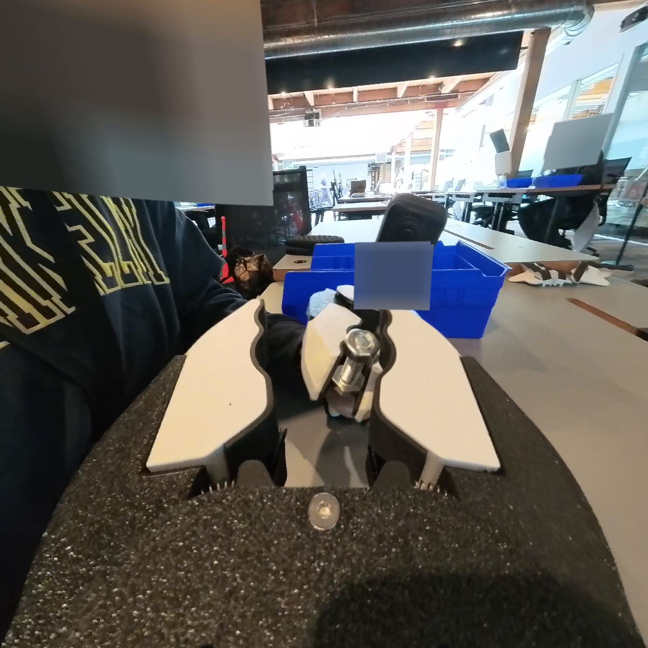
viewer distance to point (612, 395):
271 millimetres
farthest of point (306, 6) and point (405, 80):
Point (405, 80)
point (543, 227) depth value:
2808 millimetres
camera range to point (222, 420):
69 millimetres
